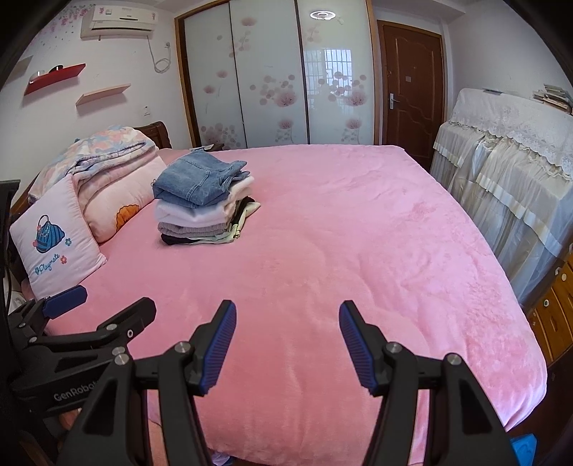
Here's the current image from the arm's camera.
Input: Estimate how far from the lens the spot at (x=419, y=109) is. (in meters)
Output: It's roughly 1.98 meters from the lens.
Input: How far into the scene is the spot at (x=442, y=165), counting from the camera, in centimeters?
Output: It's roughly 142 centimeters from the lens.
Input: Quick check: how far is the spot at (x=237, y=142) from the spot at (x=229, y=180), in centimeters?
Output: Approximately 191 centimeters.
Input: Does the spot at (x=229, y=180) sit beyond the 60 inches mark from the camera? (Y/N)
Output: N
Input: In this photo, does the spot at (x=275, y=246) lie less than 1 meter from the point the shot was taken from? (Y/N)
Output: Y
